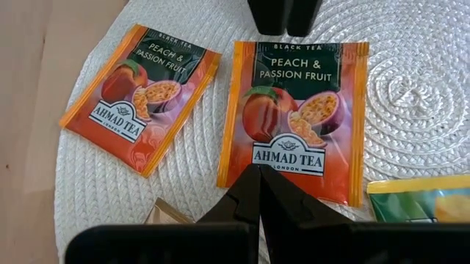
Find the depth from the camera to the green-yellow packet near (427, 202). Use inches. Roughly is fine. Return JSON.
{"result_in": 4}
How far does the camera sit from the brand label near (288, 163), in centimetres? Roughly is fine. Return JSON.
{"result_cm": 10}
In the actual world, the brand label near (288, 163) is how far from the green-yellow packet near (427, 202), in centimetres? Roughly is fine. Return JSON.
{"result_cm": 6}
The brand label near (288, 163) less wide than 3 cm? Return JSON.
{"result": true}
